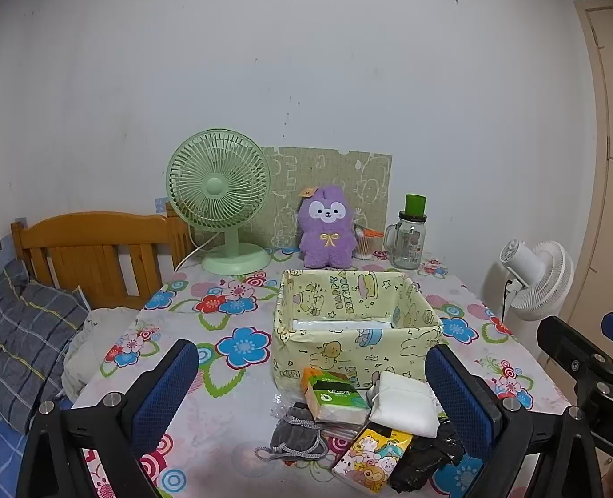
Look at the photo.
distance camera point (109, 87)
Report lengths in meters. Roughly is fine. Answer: 0.57 m
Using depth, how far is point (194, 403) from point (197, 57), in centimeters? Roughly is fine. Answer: 80 cm
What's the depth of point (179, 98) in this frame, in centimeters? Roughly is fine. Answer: 62 cm
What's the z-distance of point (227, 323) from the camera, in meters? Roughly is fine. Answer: 0.43 m
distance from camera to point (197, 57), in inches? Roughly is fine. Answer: 23 in
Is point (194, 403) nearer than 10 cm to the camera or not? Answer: no
